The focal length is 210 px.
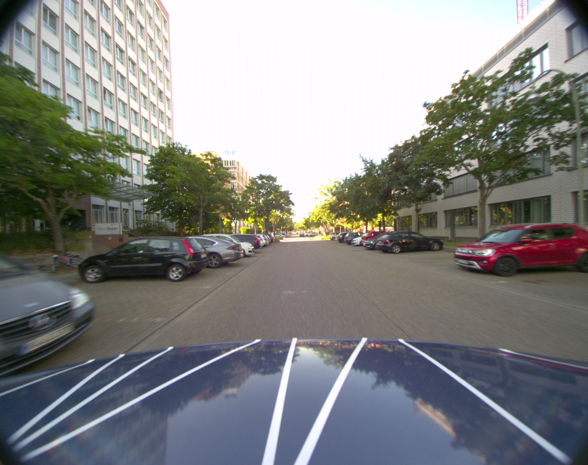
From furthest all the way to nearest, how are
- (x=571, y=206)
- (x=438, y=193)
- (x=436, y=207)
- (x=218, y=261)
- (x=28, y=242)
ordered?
(x=436, y=207), (x=438, y=193), (x=571, y=206), (x=28, y=242), (x=218, y=261)

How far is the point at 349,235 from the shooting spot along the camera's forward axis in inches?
948

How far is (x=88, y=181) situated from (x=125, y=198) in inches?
541

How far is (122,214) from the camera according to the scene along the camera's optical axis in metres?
25.1

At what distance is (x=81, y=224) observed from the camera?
20812mm

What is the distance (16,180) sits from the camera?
22.4 feet

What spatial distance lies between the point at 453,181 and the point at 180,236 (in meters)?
32.6

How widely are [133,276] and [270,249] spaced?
48.5ft

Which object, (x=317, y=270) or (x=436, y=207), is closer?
(x=317, y=270)

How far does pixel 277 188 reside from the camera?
33.1m

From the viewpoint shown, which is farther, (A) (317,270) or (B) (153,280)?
(A) (317,270)

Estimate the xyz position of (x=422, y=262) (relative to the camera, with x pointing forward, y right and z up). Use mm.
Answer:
(10333, 6360, -1369)

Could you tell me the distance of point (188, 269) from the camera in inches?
263

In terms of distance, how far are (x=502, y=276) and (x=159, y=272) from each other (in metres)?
10.7

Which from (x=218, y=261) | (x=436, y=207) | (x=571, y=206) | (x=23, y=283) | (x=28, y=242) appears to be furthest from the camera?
(x=436, y=207)

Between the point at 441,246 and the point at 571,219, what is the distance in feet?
27.6

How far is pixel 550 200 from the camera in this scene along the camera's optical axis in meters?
14.2

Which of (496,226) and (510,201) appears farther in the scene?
(496,226)

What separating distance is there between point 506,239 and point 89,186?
57.0 feet

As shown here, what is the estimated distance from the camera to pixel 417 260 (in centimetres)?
1084

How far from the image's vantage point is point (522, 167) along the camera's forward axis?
1339 centimetres

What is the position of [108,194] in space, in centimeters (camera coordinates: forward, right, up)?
(917, -830, 179)

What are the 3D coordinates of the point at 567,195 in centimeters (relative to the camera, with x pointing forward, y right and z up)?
(1336, 1765, 253)
